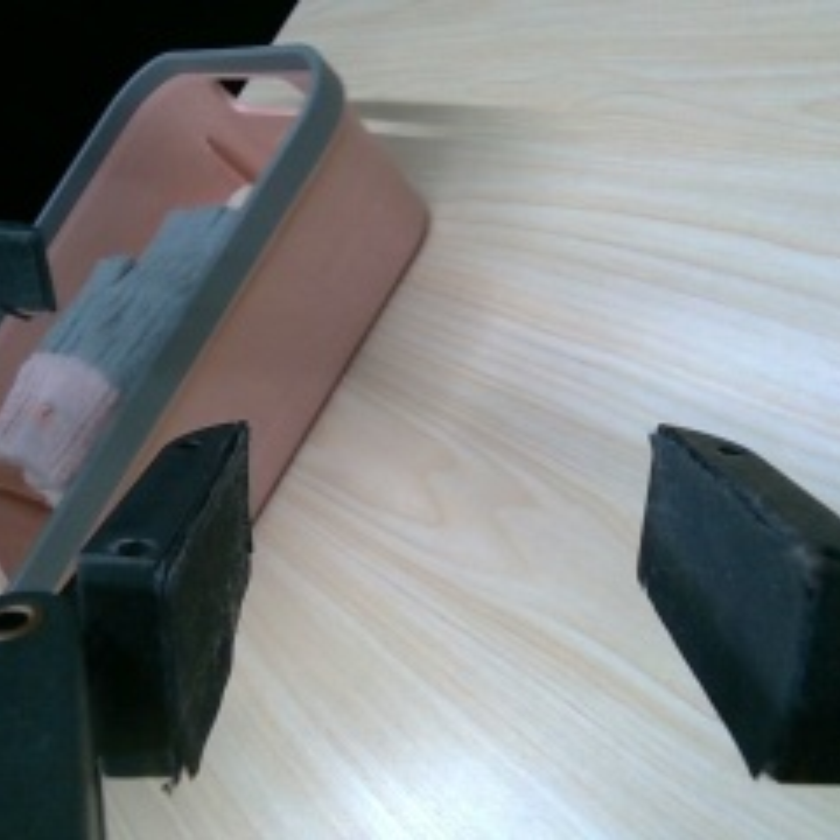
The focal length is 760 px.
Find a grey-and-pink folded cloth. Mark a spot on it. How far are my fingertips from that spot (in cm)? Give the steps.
Where the fingertips would meet: pixel (433, 464), depth ≈ 11.2 cm
Grey-and-pink folded cloth: pixel (89, 362), depth ≈ 33.3 cm
Ahead = object depth − fingertip depth = 33.3 − 11.2 = 22.1 cm
Right of the fingertips ≈ -13.3 cm
Down from the fingertips ≈ -3.2 cm
Total distance = √(ahead² + right² + down²) = √(22.1² + (-13.3)² + (-3.2)²) = 26.0 cm
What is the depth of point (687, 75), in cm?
29.4
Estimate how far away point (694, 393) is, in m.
0.239
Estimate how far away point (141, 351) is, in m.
0.316
